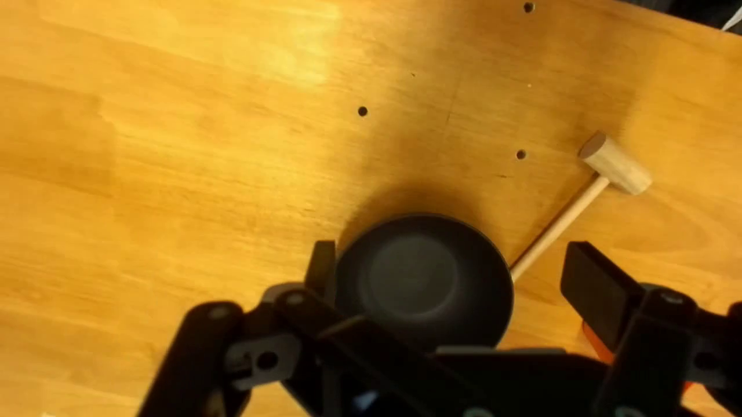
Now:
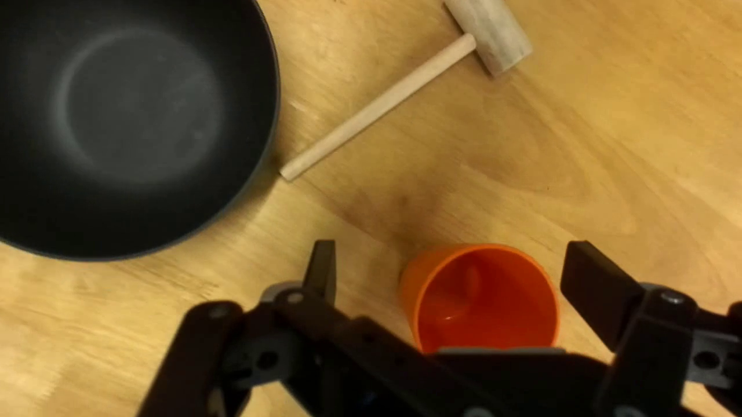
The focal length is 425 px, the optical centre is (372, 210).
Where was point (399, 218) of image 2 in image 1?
hidden
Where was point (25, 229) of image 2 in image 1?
hidden
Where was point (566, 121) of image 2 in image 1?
[681, 199]
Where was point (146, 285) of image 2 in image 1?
hidden
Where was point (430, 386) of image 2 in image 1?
on the gripper
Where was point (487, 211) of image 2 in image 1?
[632, 271]
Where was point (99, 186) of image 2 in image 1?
[401, 324]
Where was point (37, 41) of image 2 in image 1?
[354, 266]
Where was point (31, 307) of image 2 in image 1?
hidden
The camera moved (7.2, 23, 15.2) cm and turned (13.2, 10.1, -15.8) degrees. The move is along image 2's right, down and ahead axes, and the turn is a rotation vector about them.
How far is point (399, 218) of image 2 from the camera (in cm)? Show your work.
Same point in image 1: hidden, so can't triangulate
Estimated depth ≈ 29.3 cm
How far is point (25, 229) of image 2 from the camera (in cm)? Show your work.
Same point in image 1: hidden, so can't triangulate
Estimated depth ≈ 20.8 cm
